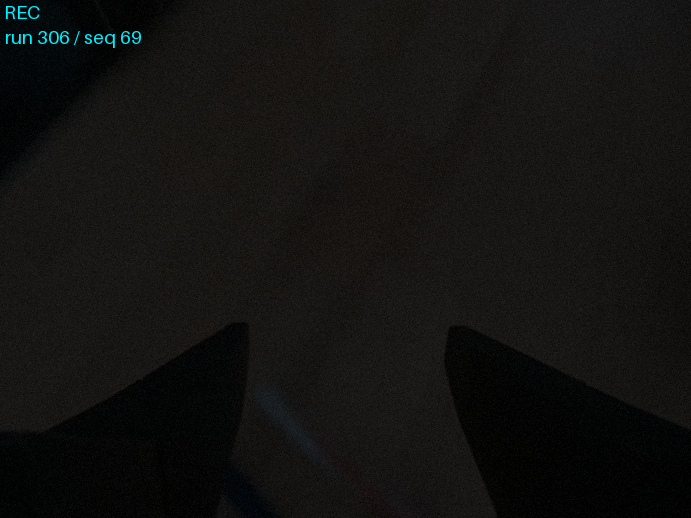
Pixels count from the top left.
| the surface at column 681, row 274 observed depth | 22.8 cm. |
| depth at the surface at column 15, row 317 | 20.6 cm. |
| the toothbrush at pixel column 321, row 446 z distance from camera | 18.8 cm. |
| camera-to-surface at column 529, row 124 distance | 26.4 cm. |
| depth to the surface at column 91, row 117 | 25.8 cm. |
